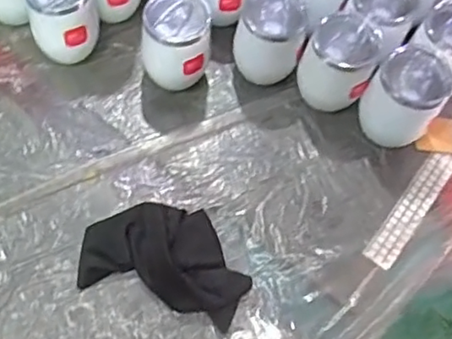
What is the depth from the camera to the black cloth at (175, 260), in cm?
65.4
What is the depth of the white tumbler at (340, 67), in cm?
73.2
